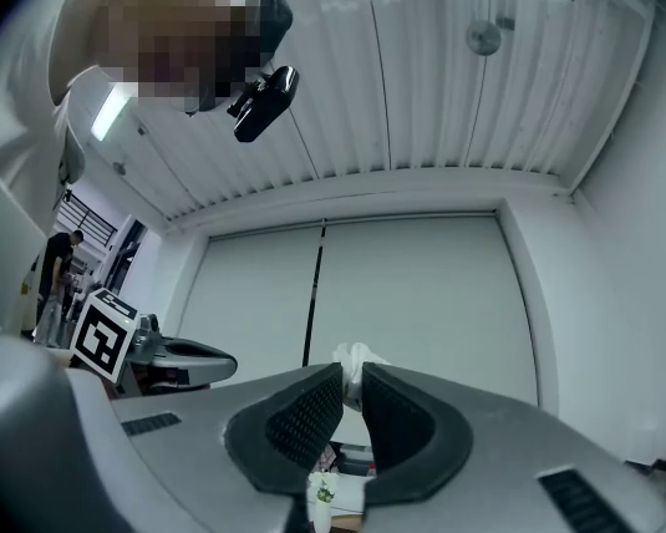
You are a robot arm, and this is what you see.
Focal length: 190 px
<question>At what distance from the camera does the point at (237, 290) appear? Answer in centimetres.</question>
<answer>191.1 centimetres or so.</answer>
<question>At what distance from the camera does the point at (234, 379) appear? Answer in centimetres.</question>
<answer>146.3 centimetres or so.</answer>
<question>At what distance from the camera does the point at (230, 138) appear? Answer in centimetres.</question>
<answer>152.4 centimetres or so.</answer>
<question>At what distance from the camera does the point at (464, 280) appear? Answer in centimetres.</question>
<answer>126.9 centimetres or so.</answer>
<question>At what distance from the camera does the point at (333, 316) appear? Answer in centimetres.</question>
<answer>147.7 centimetres or so.</answer>
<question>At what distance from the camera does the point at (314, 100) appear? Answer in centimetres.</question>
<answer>119.3 centimetres or so.</answer>
